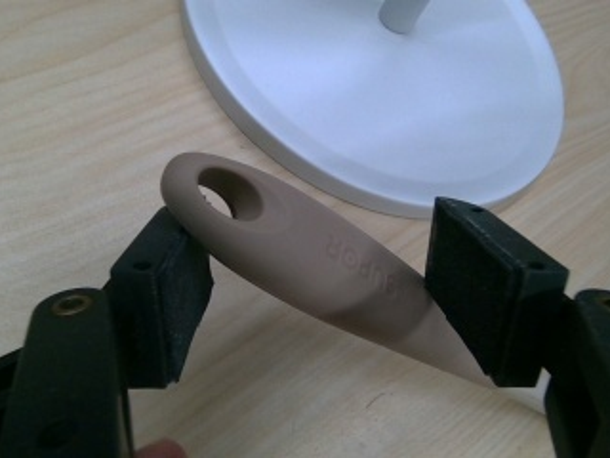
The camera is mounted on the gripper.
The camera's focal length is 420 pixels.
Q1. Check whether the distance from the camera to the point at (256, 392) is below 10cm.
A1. nope

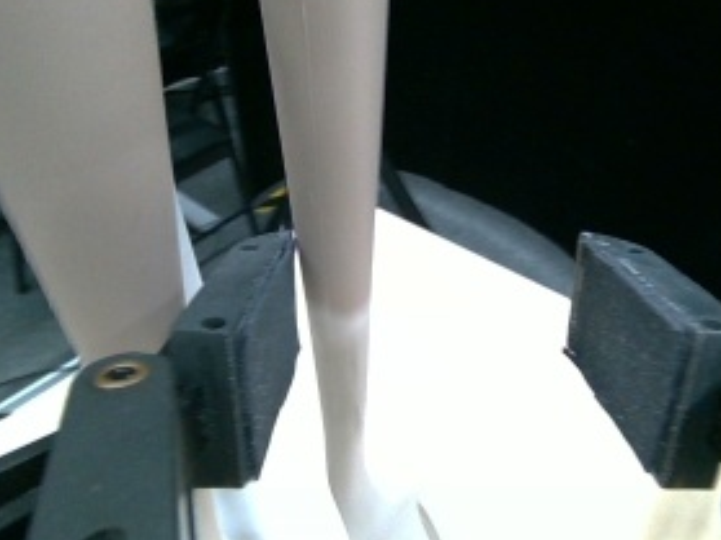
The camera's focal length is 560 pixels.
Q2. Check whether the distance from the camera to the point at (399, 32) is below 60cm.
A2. nope

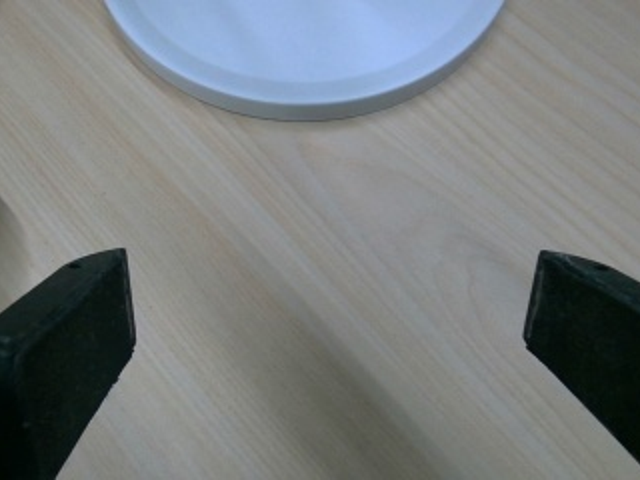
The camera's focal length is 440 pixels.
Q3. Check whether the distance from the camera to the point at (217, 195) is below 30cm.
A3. yep

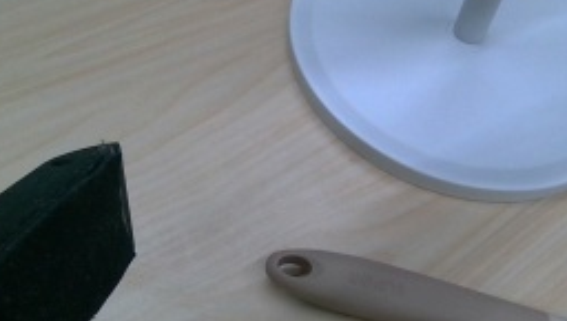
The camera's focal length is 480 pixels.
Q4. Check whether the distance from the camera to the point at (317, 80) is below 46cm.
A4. yep

